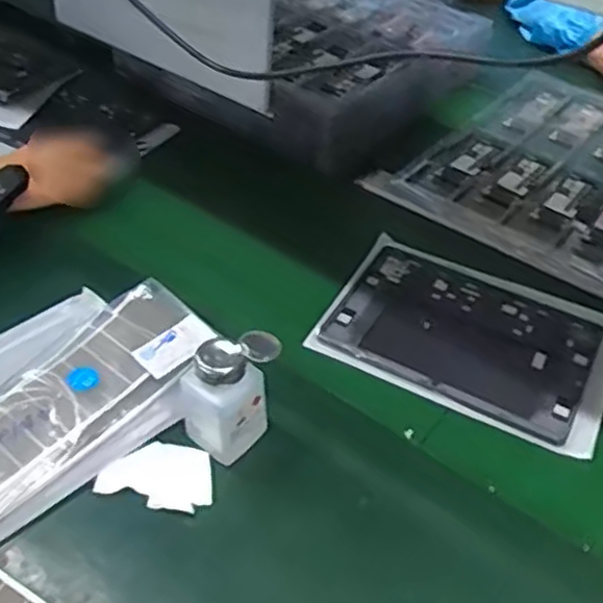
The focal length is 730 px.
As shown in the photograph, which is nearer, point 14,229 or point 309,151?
point 14,229

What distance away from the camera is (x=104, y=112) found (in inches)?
42.19

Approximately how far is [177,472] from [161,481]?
0.014 meters

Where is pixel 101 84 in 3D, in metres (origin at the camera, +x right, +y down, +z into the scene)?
(-0.313, -0.342, 1.144)

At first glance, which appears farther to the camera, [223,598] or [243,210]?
[243,210]

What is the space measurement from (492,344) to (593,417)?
0.121 metres

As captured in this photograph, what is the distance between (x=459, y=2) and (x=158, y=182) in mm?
836

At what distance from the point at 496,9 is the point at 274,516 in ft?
3.866

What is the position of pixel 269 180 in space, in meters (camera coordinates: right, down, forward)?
(-0.042, -0.161, 0.965)

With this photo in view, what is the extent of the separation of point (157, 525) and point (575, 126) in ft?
2.621

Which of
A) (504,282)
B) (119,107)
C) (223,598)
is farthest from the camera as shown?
(119,107)

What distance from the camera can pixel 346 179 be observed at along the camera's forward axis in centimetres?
99.2

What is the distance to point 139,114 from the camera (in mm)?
1044

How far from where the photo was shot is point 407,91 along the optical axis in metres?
0.996

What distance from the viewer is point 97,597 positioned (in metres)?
0.574

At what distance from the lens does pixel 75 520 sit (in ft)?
2.022

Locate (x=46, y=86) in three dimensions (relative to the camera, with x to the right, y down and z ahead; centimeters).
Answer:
(-38.6, -32.7, 110.9)

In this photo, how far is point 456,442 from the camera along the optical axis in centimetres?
66.5

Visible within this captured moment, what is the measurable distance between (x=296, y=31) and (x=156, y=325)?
54.9cm

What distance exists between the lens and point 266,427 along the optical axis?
2.173 feet

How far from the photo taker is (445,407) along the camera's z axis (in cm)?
69.0

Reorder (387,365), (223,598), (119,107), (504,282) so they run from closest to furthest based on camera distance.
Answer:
(223,598) → (387,365) → (504,282) → (119,107)

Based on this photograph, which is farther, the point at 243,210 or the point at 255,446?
the point at 243,210
